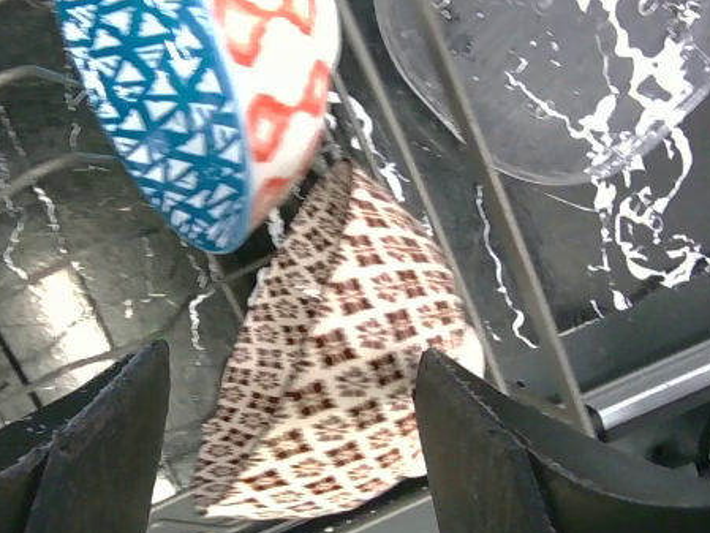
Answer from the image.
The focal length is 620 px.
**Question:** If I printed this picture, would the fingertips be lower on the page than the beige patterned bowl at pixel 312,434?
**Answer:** No.

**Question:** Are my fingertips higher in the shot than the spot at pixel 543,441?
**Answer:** Yes.

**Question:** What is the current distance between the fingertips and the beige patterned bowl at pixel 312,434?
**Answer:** Estimated at 0.018 metres.

